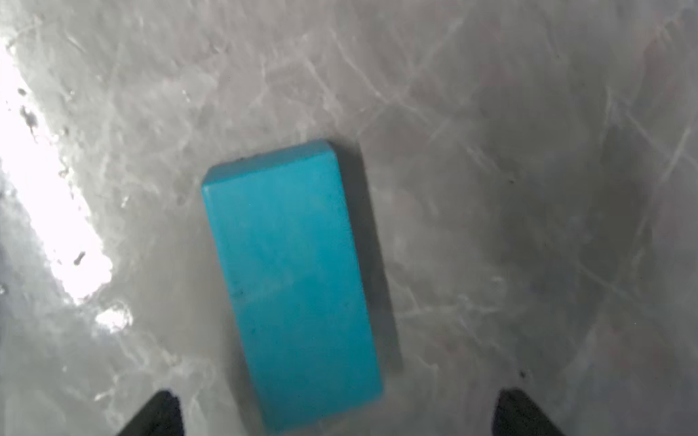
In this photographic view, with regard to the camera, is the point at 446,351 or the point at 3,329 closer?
the point at 3,329

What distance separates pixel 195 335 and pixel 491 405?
9.0 cm

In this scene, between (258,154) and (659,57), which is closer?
(258,154)

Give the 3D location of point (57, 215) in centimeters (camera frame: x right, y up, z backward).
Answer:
(-6.9, 0.1, -10.3)

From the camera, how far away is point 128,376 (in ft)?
0.39

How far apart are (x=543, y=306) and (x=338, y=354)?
0.221ft

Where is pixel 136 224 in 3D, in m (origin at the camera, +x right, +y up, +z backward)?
(-0.052, -0.001, -0.108)

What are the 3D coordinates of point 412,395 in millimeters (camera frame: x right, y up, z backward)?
(18, -47, -140)

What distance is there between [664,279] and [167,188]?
14.8cm

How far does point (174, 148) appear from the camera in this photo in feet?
0.34

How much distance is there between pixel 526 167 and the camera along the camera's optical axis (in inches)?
5.09

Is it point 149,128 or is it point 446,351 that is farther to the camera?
point 446,351

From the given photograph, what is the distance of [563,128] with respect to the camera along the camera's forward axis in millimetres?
129

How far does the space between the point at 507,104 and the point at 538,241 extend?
39 mm

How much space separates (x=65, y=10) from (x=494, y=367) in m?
0.14

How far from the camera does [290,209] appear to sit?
0.329 feet

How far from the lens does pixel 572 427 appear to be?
15.8 cm

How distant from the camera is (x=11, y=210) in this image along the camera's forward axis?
10.0 centimetres

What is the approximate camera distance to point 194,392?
0.405ft

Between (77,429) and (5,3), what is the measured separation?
0.10 m

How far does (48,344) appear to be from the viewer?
11.0 centimetres
